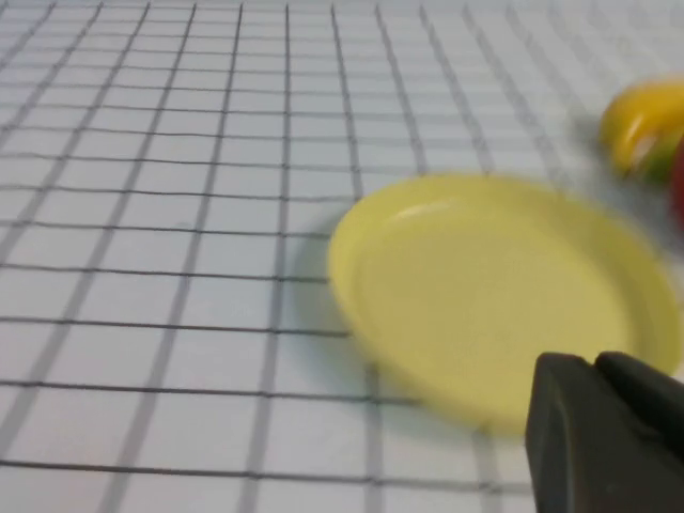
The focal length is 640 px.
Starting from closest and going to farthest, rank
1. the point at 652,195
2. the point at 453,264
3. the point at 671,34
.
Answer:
the point at 453,264, the point at 652,195, the point at 671,34

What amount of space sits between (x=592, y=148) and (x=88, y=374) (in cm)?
34.9

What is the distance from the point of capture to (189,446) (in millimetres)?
261

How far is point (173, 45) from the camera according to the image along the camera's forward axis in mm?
611

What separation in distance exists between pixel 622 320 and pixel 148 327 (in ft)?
0.76

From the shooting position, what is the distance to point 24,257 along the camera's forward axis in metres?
0.36

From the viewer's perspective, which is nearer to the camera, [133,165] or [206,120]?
[133,165]

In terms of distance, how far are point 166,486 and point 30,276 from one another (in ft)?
0.53

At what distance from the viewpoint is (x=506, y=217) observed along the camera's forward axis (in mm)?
382

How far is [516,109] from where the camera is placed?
1.601 feet

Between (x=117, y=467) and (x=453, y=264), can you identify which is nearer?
(x=117, y=467)

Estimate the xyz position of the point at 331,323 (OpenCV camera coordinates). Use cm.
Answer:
(-0.3, 2.9, 31.8)

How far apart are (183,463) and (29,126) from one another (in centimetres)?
34.1

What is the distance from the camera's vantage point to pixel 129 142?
46.4 cm

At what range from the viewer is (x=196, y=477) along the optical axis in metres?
0.25

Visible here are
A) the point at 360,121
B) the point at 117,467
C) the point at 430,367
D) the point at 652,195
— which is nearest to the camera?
the point at 117,467

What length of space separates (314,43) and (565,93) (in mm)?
234

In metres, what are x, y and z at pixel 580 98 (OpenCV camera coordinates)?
(0.186, -0.128, 0.498)

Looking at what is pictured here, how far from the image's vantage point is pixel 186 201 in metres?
0.40

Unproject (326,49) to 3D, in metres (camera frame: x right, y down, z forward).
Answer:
(-0.011, -0.196, 0.590)

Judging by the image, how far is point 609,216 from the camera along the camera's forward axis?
0.38 m

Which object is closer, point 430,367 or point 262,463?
point 262,463

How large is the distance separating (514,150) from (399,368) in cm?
22.8
